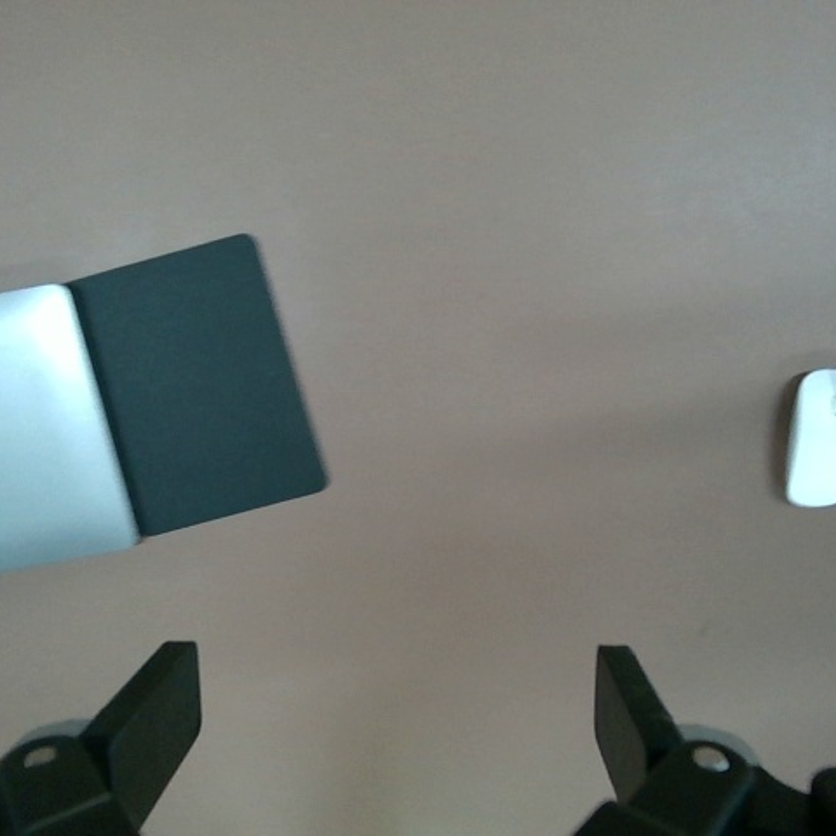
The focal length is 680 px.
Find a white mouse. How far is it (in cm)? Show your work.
Location: (829, 427)
Opposite edges: (824, 505), (833, 370)
Apparent size = √((833 − 824)² + (505 − 370)²) = 135 px
Physical size ≈ 11.1 cm
Distance from the camera = focal length × physical size / apparent size = 680 × 11.1 / 135 = 55.9 cm
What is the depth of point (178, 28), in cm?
47.9
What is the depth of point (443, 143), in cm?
50.0
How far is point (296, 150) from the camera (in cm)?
49.7
